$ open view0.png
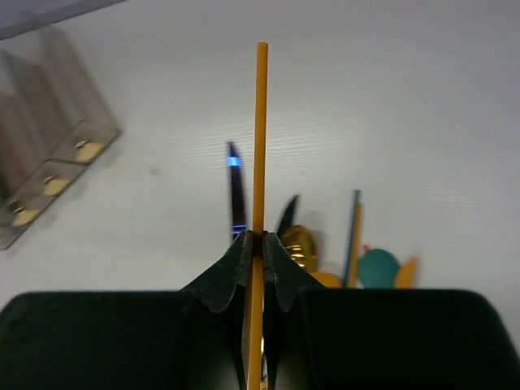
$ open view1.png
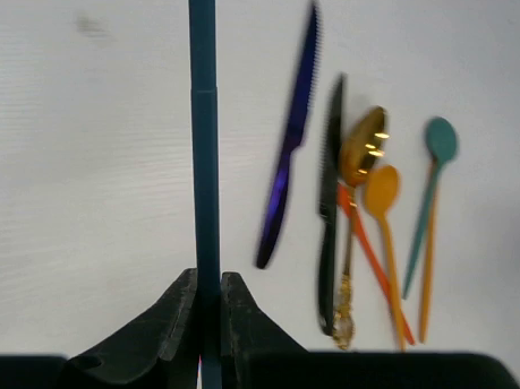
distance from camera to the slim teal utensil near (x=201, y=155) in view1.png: 11.3cm
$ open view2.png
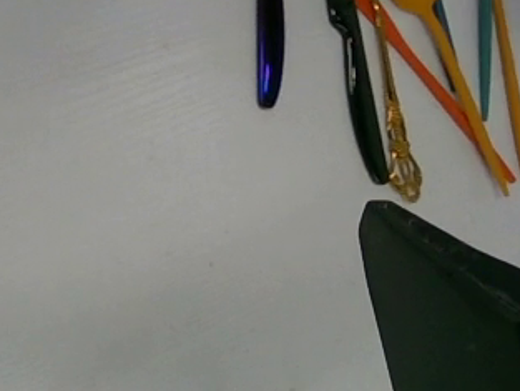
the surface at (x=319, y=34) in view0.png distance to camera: 35.7cm
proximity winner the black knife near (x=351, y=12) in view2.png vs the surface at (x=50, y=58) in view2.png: The surface at (x=50, y=58) in view2.png
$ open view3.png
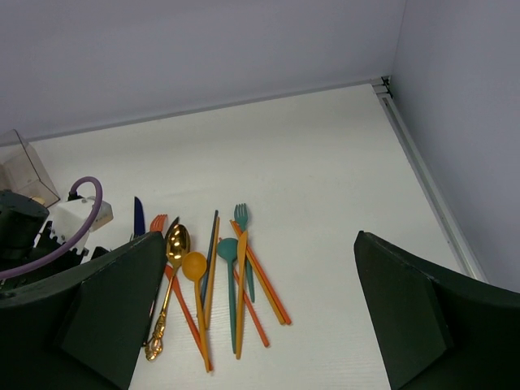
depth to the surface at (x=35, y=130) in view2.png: 31.3cm
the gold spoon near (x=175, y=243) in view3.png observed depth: 51.0cm
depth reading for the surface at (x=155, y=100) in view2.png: 34.1cm
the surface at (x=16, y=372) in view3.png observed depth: 6.4cm
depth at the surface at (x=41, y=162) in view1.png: 25.7cm
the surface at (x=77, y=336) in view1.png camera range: 26.5cm
